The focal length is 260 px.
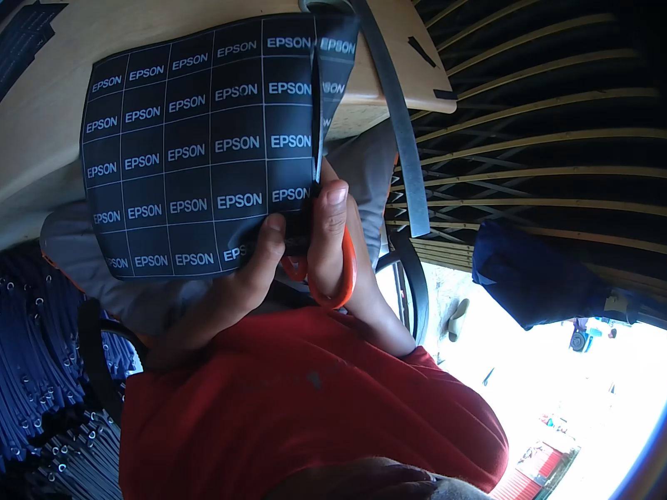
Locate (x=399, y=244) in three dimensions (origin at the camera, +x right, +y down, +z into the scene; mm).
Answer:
(125, -10, 475)

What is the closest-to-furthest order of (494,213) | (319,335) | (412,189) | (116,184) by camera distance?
(116,184)
(412,189)
(319,335)
(494,213)

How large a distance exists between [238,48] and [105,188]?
5.97 inches

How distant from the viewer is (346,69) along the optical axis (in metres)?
0.176

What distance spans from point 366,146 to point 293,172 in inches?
11.29

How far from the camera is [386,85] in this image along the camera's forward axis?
8.44 inches

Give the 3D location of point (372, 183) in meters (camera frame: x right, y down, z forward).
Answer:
(0.070, -0.114, 0.429)

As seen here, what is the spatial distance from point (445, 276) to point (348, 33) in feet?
4.534

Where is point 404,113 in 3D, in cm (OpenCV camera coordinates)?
(7.6, -13.7, 22.5)

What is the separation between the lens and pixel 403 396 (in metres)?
0.213

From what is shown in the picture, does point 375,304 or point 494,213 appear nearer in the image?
point 375,304

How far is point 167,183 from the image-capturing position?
0.509ft

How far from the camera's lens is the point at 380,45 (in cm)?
20.9

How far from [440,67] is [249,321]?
0.425 meters

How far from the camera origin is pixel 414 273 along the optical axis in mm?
460

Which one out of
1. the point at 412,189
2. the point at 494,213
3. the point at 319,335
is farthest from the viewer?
the point at 494,213

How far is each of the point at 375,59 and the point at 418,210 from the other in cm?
16.3

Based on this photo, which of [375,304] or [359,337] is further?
[359,337]

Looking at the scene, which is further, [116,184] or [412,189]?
[412,189]

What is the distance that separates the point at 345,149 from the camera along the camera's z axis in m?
0.431

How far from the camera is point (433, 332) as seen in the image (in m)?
1.346

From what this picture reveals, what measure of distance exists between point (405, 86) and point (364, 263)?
19.2 cm

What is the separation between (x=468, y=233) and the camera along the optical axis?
693mm
